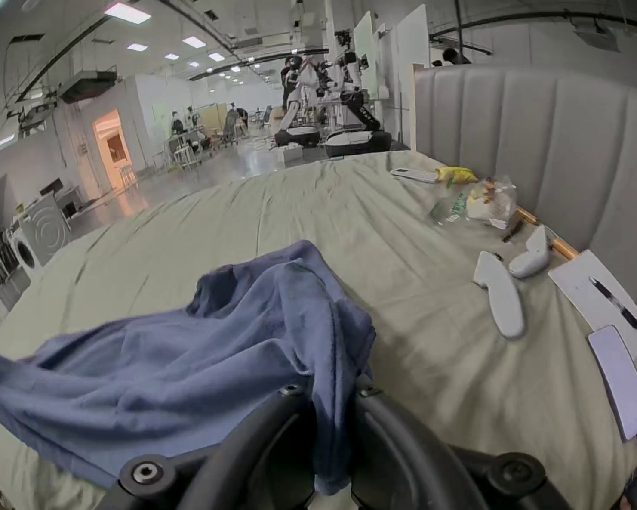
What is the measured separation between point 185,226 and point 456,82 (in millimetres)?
882

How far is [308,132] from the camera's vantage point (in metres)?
3.504

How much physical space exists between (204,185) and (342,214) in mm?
3208

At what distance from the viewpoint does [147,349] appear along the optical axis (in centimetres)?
22.4

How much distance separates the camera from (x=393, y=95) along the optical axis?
2.894m

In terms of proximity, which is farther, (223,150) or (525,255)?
(223,150)

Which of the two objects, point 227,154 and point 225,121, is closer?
point 227,154

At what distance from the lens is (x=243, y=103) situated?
231.72 inches

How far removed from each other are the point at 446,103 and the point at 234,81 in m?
7.201

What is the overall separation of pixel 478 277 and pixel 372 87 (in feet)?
11.812

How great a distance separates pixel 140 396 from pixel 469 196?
635 millimetres

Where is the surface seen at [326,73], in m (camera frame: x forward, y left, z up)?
(2.035, -0.052, 1.834)

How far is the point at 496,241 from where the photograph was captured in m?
0.366

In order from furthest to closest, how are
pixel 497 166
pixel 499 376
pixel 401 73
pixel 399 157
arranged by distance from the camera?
1. pixel 401 73
2. pixel 399 157
3. pixel 497 166
4. pixel 499 376

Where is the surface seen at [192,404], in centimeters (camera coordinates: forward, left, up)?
(16.0, 10.6, -12.1)

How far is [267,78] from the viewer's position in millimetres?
5691

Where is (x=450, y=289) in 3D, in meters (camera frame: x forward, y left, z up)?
(0.296, -0.179, -0.045)

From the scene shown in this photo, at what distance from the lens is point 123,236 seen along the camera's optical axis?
672 millimetres

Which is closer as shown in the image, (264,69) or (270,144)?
(270,144)

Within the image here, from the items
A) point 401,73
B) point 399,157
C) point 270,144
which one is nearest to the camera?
point 399,157

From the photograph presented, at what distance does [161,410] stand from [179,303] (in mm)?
219

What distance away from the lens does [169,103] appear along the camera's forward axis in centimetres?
528.8

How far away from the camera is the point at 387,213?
48.4 centimetres
